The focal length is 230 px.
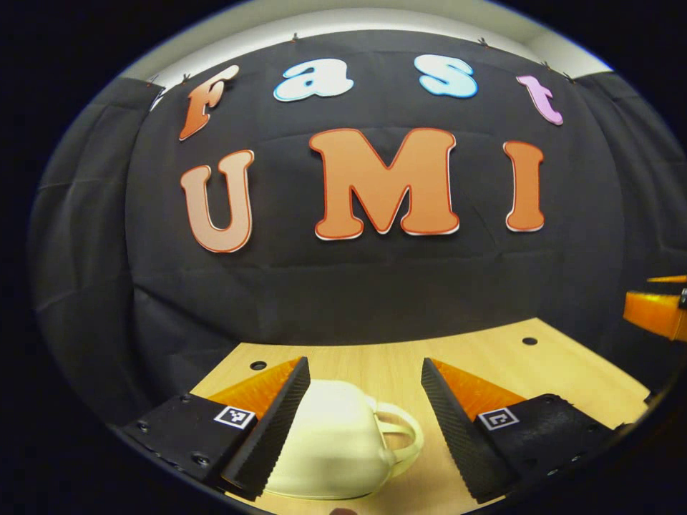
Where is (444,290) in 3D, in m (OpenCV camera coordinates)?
(0.296, 0.110, 0.625)

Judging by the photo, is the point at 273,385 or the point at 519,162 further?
the point at 519,162

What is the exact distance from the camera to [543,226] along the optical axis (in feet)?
1.599

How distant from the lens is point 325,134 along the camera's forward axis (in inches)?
20.34

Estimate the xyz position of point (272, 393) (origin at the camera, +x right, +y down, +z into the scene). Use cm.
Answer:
(-3.9, 7.9, 9.5)

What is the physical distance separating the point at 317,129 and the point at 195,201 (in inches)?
17.98

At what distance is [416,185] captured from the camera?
541 mm

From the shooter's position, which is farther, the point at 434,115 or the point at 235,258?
the point at 235,258

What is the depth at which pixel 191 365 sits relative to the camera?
0.665m

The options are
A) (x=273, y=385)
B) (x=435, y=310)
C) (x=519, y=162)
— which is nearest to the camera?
(x=273, y=385)

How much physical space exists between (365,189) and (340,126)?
0.681 feet

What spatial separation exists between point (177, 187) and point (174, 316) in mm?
533

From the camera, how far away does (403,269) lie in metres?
0.623

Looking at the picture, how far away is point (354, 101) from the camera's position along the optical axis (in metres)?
0.485

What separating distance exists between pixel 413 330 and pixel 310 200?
1.790 ft

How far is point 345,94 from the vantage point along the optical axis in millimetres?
480

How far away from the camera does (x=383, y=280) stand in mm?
643

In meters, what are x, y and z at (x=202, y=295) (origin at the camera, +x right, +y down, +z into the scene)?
(-0.517, 0.149, 0.709)

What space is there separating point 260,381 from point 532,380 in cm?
53.5

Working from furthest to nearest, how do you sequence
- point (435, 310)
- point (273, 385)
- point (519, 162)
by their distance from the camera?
point (435, 310) → point (519, 162) → point (273, 385)

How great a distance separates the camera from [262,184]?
0.584 metres

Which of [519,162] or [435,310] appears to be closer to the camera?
[519,162]

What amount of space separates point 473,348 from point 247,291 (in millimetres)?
713
